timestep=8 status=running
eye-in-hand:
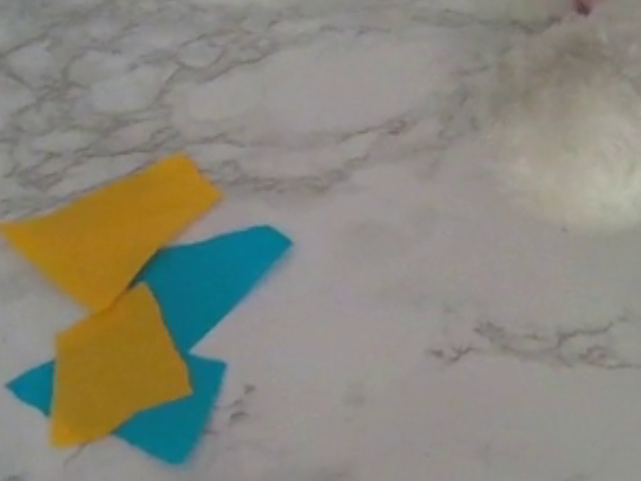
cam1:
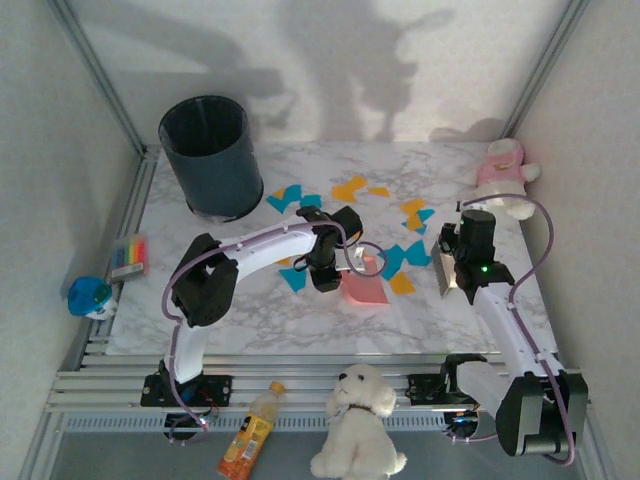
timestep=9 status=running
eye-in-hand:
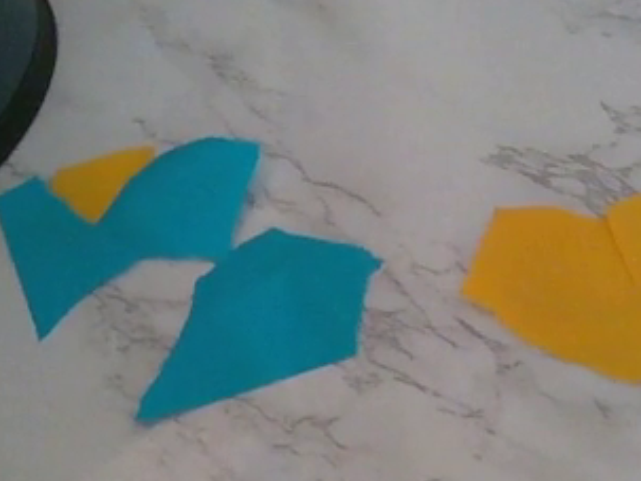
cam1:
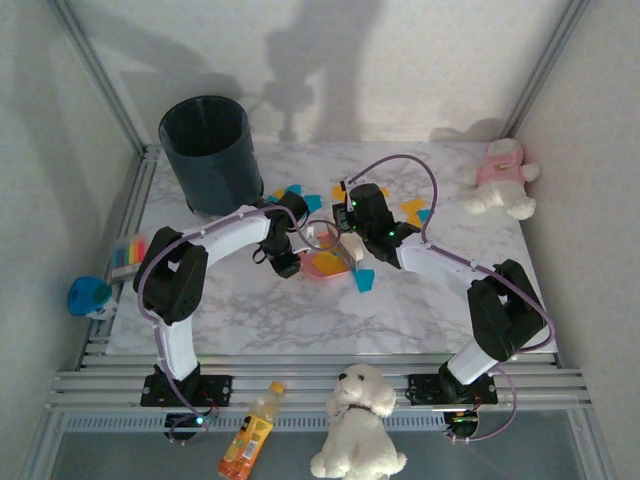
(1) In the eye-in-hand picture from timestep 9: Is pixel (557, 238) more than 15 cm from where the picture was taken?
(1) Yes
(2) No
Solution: 1
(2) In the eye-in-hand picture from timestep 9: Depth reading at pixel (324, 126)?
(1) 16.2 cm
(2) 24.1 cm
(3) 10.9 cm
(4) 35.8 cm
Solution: 4
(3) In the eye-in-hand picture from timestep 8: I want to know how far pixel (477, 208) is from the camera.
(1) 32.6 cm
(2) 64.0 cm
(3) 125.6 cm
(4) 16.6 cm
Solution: 1
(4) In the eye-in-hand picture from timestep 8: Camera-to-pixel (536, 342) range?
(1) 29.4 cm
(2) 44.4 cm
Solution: 1
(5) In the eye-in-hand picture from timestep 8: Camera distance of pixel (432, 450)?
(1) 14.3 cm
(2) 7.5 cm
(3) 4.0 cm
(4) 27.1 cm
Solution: 4
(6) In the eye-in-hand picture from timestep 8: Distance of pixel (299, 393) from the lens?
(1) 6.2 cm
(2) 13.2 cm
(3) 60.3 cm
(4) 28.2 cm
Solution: 4
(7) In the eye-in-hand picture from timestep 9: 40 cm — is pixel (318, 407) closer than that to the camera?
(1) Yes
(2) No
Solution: 1
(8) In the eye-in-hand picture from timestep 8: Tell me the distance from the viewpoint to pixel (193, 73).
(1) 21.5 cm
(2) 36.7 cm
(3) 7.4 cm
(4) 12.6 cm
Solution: 2
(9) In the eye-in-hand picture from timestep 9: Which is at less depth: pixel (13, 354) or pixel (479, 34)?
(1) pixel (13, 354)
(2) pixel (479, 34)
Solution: 1
